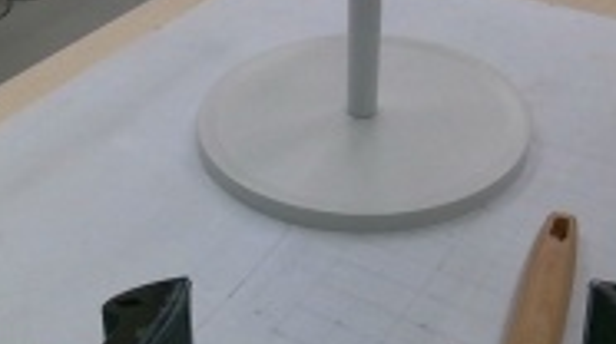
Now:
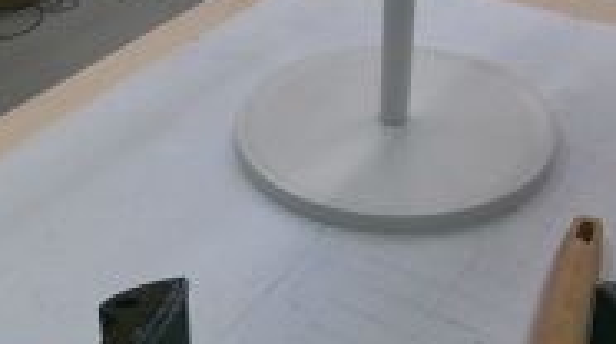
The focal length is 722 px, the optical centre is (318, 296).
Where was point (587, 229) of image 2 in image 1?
[562, 226]
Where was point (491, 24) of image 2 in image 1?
[464, 12]
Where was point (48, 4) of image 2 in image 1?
out of view
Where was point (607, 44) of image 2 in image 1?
[582, 33]
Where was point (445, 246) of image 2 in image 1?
[415, 246]
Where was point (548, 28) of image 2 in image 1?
[521, 16]
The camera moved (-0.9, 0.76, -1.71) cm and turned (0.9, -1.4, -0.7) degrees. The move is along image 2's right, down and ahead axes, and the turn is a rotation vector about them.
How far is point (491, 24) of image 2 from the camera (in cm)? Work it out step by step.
Same point in image 1: (464, 12)
Lens distortion: small
Corrected for the turn = (464, 12) rotated by (-0.9, 1.4, 0.7) degrees = (485, 25)
Shift in x = 485 - 491 = -6 px, too small to triangulate
Estimated depth ≈ 59.3 cm
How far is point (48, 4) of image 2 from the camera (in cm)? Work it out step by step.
Same point in image 1: out of view, so can't triangulate
Estimated depth ≈ 212.2 cm
